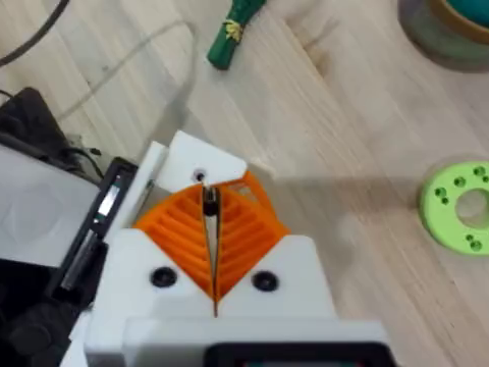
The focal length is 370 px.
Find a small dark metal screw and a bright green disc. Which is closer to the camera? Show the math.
Small dark metal screw: pixel (164, 275), depth ≈ 14.7 cm
Bright green disc: pixel (483, 236), depth ≈ 34.5 cm
Compare the depths: 14.7 < 34.5
Closer: small dark metal screw
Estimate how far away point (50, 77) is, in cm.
46.1
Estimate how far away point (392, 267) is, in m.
0.381
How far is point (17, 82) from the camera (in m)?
0.470
